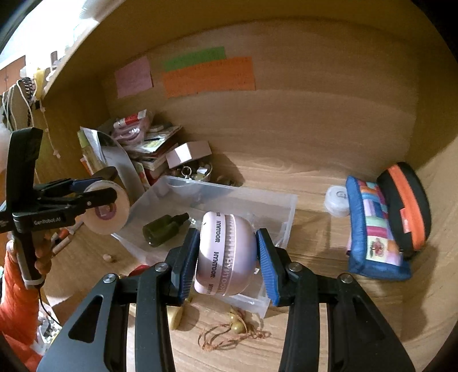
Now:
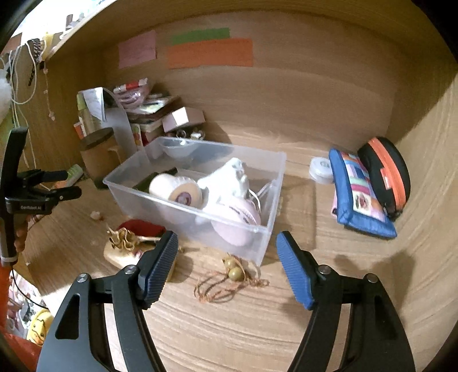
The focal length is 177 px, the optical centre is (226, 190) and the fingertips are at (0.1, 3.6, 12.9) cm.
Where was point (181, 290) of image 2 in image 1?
[187, 337]
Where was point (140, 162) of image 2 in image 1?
[149, 199]
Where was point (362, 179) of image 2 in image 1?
[379, 217]
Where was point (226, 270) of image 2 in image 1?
[230, 323]
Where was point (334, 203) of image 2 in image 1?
[349, 244]
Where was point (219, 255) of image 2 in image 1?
[223, 307]
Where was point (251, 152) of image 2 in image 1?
[260, 193]
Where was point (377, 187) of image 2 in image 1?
[395, 226]
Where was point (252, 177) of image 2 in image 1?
[261, 215]
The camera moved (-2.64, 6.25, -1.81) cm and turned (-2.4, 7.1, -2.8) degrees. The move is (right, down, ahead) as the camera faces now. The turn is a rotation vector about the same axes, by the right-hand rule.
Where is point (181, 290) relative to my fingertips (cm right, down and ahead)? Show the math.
Match in image 1: (187, 337)
Lens distortion: too large to triangulate
Estimated depth ~ 18.7 cm
Right of the camera ~ -5.5 cm
Down from the camera ~ 12.3 cm
Offset = (right, down, depth) - fingertips = (-5.5, 12.3, 18.7) - (0.1, 3.6, 12.9) = (-5.6, 8.7, 5.8) cm
Between the fingers? no
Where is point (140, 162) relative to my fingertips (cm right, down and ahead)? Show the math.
Match in image 1: (149, 199)
Lens distortion: too large to triangulate
Estimated depth ~ 30.9 cm
Right of the camera ~ -16.5 cm
Down from the camera ~ -5.2 cm
Offset = (right, down, depth) - fingertips = (-16.5, -5.2, 30.9) - (0.1, 3.6, 12.9) = (-16.6, -8.8, 18.0) cm
Between the fingers? no
